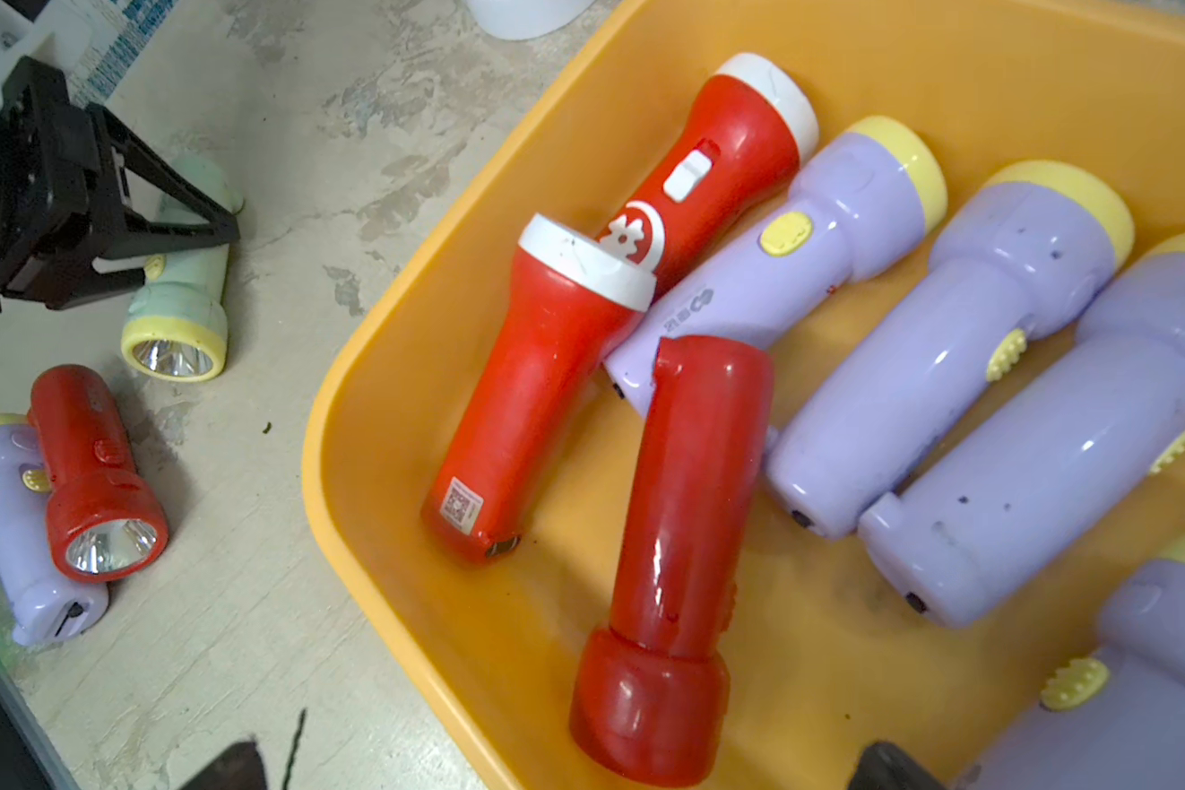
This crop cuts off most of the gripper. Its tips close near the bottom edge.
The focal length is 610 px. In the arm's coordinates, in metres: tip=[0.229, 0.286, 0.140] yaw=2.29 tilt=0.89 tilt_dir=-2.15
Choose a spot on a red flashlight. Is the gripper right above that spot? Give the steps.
Red flashlight: pixel (653, 674)
Spot straight below the gripper: (660, 750)
Error right in the image ≈ -0.001 m
Error up in the image ≈ 0.019 m
Image right, in the arm's axes = (cos(yaw), sin(yaw)) = (cos(2.29), sin(2.29)) = (-0.659, 0.752)
Image up, in the arm's axes = (-sin(yaw), cos(yaw)) = (-0.752, -0.659)
Move = error right × image right + error up × image up = -0.001 × (-0.659, 0.752) + 0.019 × (-0.752, -0.659) = (-0.014, -0.013) m
New position = tip + move = (0.229, 0.286) + (-0.014, -0.013) = (0.215, 0.273) m
Length of the move = √((-0.014)² + (-0.013)²) = 0.019 m
Lined up (within 0.02 m)? 0.019 < 0.02, so yes
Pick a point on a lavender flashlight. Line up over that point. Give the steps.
Lavender flashlight: pixel (1034, 244)
Spot straight below the gripper: (660, 750)
Error right in the image ≈ 0.116 m
Error up in the image ≈ 0.127 m
Image right, in the arm's axes = (cos(yaw), sin(yaw)) = (cos(2.29), sin(2.29)) = (-0.659, 0.752)
Image up, in the arm's axes = (-sin(yaw), cos(yaw)) = (-0.752, -0.659)
Move = error right × image right + error up × image up = 0.116 × (-0.659, 0.752) + 0.127 × (-0.752, -0.659) = (-0.172, 0.004) m
New position = tip + move = (0.229, 0.286) + (-0.172, 0.004) = (0.057, 0.290) m
Length of the move = √((-0.172)² + 0.004²) = 0.172 m
Lined up already (within 0.02 m)? 0.172 ≥ 0.02, so no
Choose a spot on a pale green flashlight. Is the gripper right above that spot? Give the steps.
Pale green flashlight: pixel (174, 330)
Spot straight below the gripper: (660, 750)
Error right in the image ≈ -0.245 m
Error up in the image ≈ 0.177 m
Image right, in the arm's axes = (cos(yaw), sin(yaw)) = (cos(2.29), sin(2.29)) = (-0.659, 0.752)
Image up, in the arm's axes = (-sin(yaw), cos(yaw)) = (-0.752, -0.659)
Move = error right × image right + error up × image up = -0.245 × (-0.659, 0.752) + 0.177 × (-0.752, -0.659) = (0.028, -0.301) m
New position = tip + move = (0.229, 0.286) + (0.028, -0.301) = (0.257, -0.015) m
Length of the move = √(0.028² + (-0.301)²) = 0.302 m
Lined up (within 0.02 m)? 0.302 ≥ 0.02, so no
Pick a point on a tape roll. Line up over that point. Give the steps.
Tape roll: pixel (532, 9)
Spot straight below the gripper: (660, 750)
Error right in the image ≈ -0.053 m
Error up in the image ≈ 0.330 m
Image right, in the arm's axes = (cos(yaw), sin(yaw)) = (cos(2.29), sin(2.29)) = (-0.659, 0.752)
Image up, in the arm's axes = (-sin(yaw), cos(yaw)) = (-0.752, -0.659)
Move = error right × image right + error up × image up = -0.053 × (-0.659, 0.752) + 0.330 × (-0.752, -0.659) = (-0.213, -0.257) m
New position = tip + move = (0.229, 0.286) + (-0.213, -0.257) = (0.016, 0.029) m
Length of the move = √((-0.213)² + (-0.257)²) = 0.334 m
Lined up already (within 0.02 m)? 0.334 ≥ 0.02, so no
